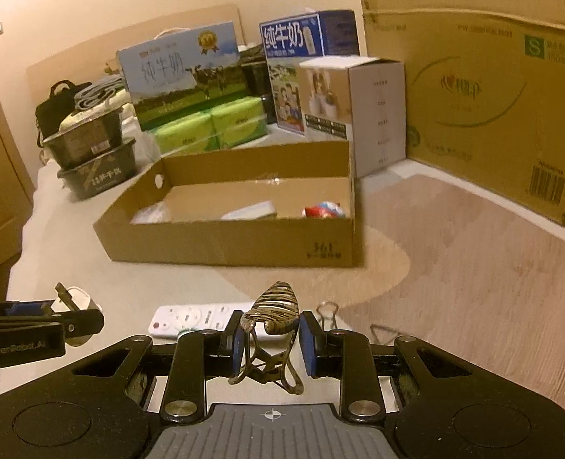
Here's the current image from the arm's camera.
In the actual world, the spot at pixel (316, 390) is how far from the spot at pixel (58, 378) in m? 0.18
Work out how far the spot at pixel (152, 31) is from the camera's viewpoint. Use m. 1.40
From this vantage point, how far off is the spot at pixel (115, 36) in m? 1.30
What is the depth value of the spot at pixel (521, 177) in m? 0.36
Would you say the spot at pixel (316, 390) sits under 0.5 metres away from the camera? Yes.
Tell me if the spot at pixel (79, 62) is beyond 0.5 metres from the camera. Yes.
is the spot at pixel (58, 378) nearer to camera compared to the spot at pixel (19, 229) Yes.
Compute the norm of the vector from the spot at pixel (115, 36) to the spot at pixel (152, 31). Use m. 0.22
